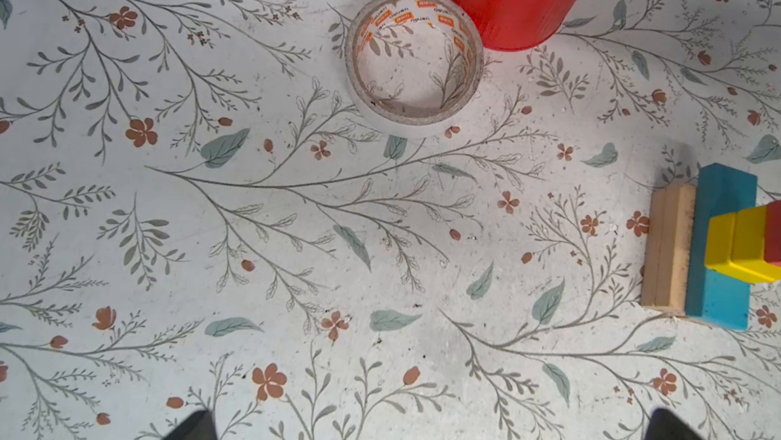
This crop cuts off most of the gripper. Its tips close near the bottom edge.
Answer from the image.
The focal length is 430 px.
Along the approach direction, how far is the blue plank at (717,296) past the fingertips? Approximately 13.3 cm
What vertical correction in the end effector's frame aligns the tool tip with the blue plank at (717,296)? Down by 7.6 cm
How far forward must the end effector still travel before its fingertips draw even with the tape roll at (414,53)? Approximately 25.2 cm
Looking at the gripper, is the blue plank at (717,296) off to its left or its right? Right
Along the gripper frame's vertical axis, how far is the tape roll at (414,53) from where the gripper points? Up by 3.1 cm
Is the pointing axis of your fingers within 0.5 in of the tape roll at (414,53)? No
